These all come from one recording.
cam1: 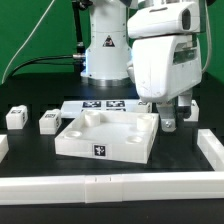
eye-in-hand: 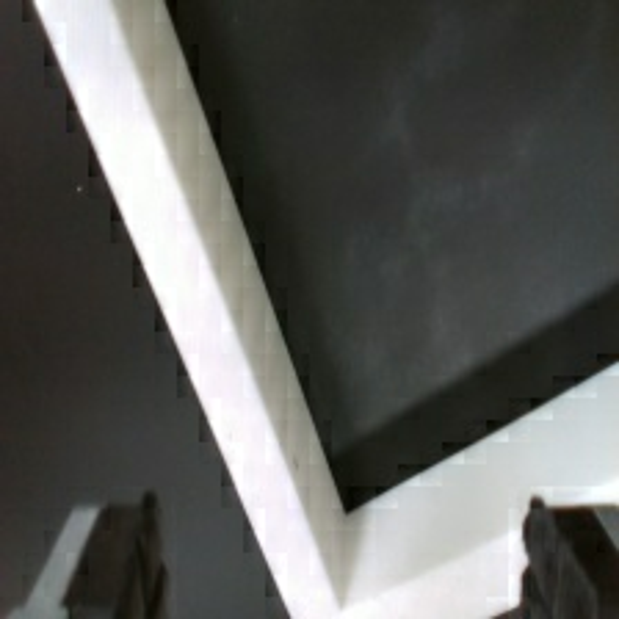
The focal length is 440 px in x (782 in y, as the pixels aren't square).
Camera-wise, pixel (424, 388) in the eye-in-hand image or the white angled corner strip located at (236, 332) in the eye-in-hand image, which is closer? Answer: white angled corner strip located at (236, 332) in the eye-in-hand image
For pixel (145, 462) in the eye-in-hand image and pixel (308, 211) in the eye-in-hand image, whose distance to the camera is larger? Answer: pixel (145, 462) in the eye-in-hand image
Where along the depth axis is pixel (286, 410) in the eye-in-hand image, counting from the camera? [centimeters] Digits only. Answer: 16.4
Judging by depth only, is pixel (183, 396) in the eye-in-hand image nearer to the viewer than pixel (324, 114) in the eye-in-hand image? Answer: no
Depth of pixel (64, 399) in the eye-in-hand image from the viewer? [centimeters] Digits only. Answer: 19.5
